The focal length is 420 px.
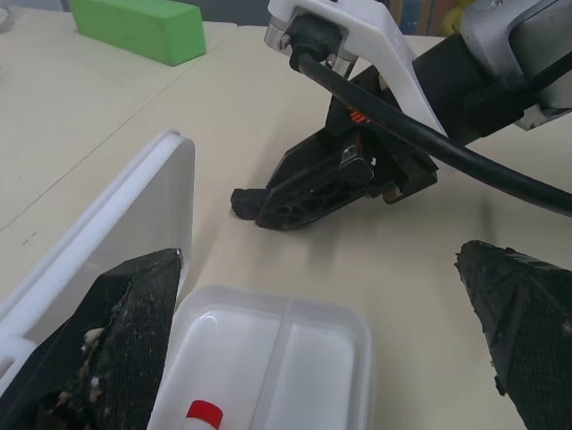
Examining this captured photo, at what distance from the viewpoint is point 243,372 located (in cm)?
17.9

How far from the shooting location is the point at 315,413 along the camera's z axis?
166 millimetres

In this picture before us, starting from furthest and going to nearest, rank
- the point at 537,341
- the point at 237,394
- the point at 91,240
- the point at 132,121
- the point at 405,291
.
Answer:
the point at 132,121
the point at 405,291
the point at 237,394
the point at 91,240
the point at 537,341

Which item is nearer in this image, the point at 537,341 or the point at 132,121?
the point at 537,341

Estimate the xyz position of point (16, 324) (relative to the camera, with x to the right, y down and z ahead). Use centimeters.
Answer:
(-5.0, 2.0, 7.6)

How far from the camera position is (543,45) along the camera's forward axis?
164 millimetres

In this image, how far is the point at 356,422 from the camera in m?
0.165

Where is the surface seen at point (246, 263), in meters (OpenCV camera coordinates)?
(-0.022, 0.027, 0.232)

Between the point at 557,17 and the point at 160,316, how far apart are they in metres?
0.176

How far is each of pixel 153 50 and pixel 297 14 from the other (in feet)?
1.264

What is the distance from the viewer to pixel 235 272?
0.227 meters

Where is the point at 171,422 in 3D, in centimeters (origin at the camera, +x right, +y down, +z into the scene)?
(-4.6, 8.3, 16.4)

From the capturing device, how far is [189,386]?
0.175m

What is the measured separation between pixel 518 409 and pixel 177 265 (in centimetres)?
7.9

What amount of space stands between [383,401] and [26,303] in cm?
14.3

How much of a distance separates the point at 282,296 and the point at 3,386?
0.141 m

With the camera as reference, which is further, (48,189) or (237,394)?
(48,189)

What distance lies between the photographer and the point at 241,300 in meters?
0.204

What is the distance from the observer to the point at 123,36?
0.529 m

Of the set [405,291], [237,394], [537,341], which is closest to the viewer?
[537,341]

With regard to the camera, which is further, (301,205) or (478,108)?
(301,205)

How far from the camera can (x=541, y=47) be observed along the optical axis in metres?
0.164
